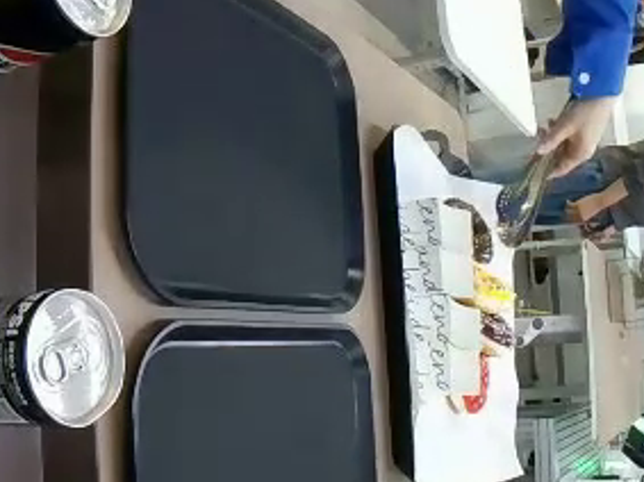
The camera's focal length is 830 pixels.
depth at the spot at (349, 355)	754 mm.
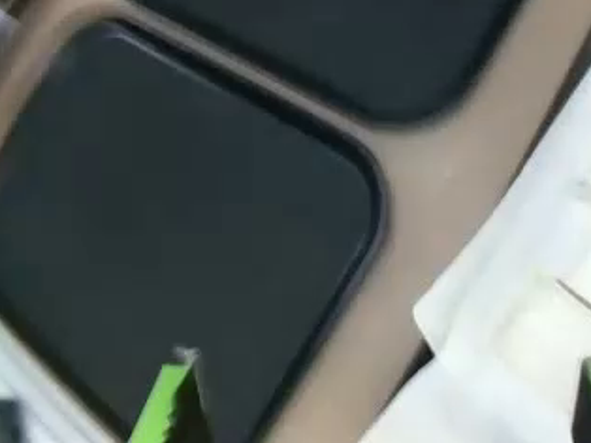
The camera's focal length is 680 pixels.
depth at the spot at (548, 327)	337 mm.
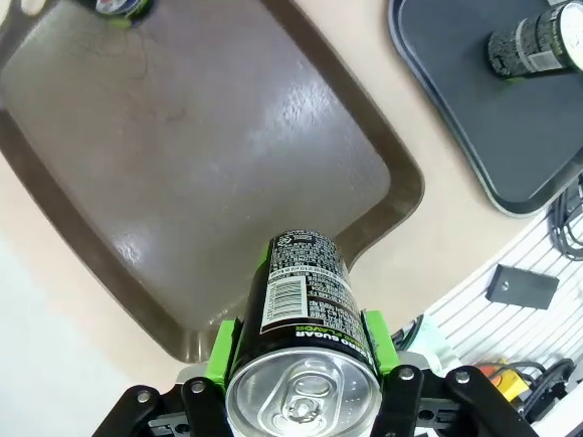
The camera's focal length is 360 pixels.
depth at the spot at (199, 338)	352 mm.
